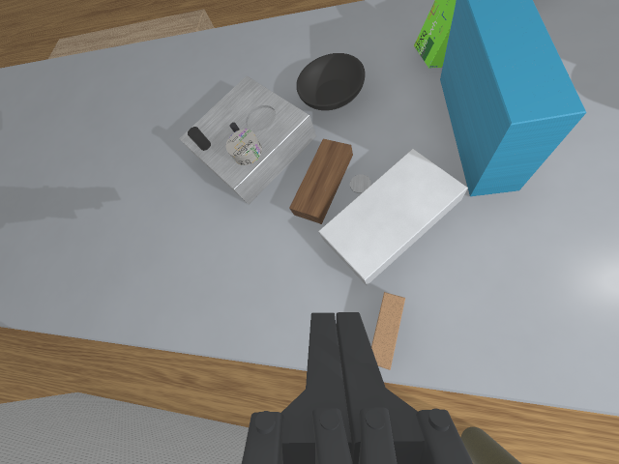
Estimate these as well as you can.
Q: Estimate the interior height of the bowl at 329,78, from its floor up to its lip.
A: 1 in
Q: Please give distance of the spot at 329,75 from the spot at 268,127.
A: 5 in
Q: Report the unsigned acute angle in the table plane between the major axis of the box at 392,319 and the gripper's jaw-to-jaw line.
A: 71°
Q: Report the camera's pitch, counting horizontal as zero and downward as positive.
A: 65°
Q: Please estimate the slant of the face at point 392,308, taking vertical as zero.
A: 90°
